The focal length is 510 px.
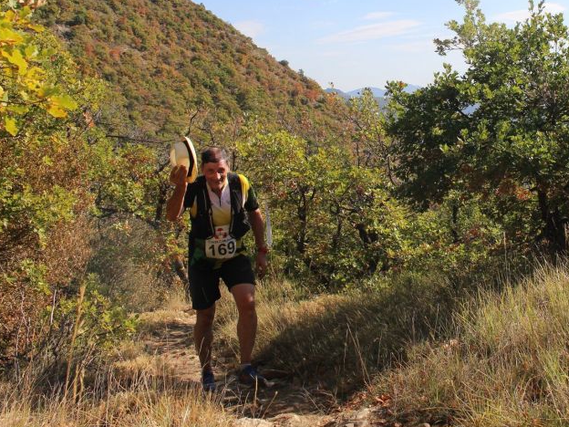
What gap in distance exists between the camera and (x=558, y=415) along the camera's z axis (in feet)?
7.37

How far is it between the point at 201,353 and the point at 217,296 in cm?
46

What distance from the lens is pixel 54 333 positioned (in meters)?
4.58

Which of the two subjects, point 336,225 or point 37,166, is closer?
point 37,166

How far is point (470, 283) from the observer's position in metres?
4.45

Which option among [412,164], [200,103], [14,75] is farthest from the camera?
[200,103]

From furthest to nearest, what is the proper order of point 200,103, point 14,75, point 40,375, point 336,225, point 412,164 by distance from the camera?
point 200,103, point 336,225, point 412,164, point 40,375, point 14,75

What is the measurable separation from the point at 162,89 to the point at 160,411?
3553cm

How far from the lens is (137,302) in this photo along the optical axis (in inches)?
448

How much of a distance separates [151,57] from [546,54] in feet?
129

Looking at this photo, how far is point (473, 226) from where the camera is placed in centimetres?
861

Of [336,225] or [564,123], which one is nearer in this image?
[564,123]

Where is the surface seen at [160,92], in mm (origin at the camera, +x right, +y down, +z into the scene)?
(-8655, -8396, 35226)

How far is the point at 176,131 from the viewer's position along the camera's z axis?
91.7ft

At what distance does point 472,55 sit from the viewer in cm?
529

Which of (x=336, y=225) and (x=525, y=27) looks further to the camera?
(x=336, y=225)

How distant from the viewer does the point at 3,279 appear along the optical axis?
4284 millimetres

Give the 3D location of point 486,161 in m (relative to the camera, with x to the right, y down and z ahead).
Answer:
(1.74, -0.45, 4.38)

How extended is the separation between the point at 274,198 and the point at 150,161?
16.4 ft

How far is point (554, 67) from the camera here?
4.94 m

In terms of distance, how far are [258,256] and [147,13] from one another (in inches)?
1879

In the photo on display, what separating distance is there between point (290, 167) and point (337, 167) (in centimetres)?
69

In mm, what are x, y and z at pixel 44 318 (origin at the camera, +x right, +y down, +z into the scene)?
(-2088, 915, 4382)
